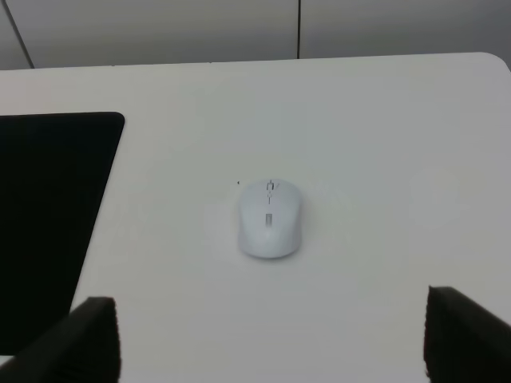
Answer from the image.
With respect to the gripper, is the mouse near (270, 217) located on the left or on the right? Right
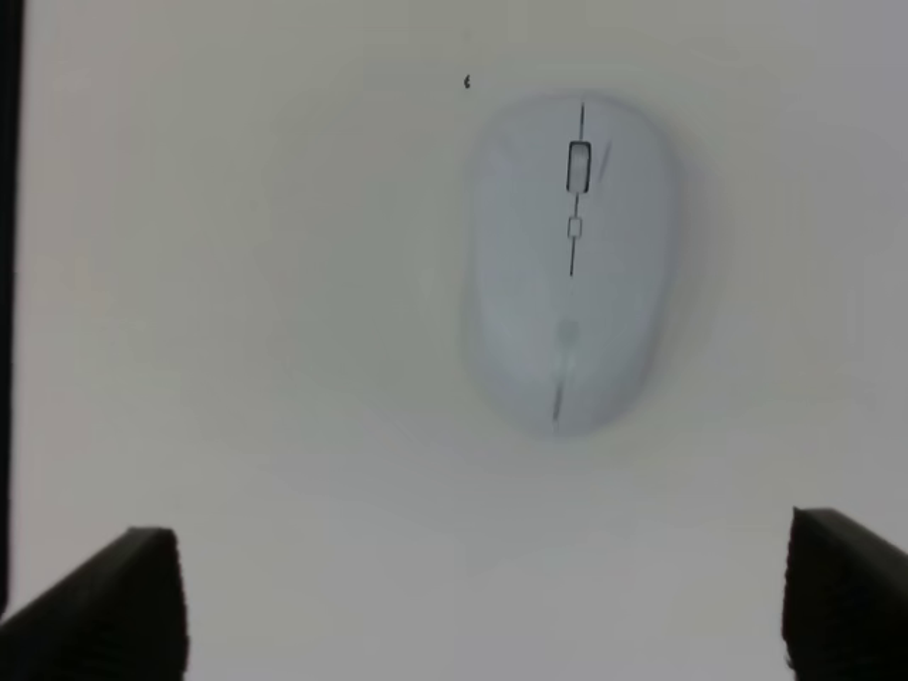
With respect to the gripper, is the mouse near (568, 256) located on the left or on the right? Right
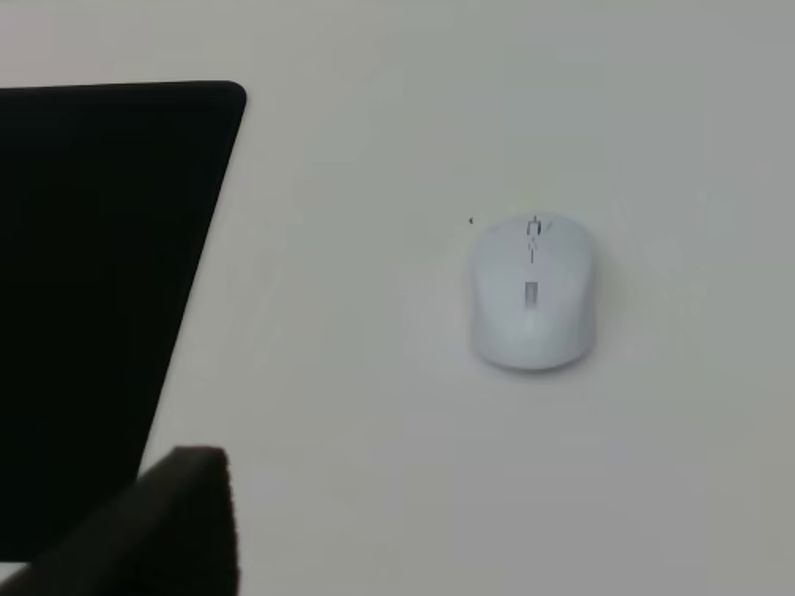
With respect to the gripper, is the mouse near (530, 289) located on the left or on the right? Right
